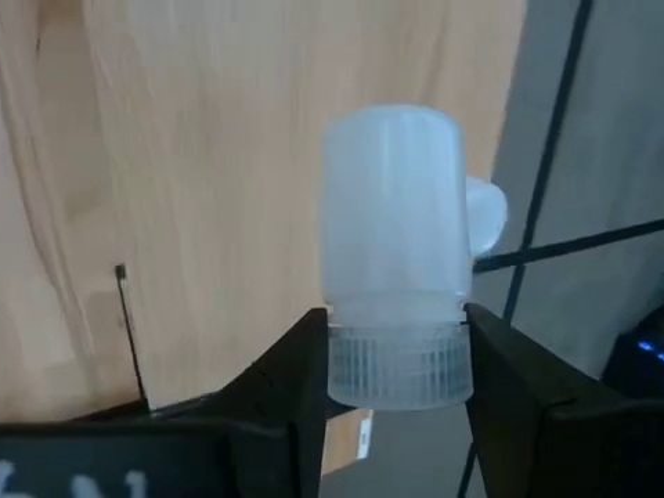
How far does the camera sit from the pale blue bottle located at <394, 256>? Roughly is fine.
Approximately 9 cm.
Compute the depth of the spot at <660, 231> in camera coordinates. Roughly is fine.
Approximately 236 cm.
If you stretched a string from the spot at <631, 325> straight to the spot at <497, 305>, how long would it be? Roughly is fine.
Approximately 125 cm.
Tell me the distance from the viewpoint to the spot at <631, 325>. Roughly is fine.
Approximately 263 cm.
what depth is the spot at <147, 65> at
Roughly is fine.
Approximately 15 cm.
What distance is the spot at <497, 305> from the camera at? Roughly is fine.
Approximately 198 cm.
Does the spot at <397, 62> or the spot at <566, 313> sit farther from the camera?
The spot at <566, 313>.
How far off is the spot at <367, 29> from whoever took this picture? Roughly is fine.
Approximately 18 cm.
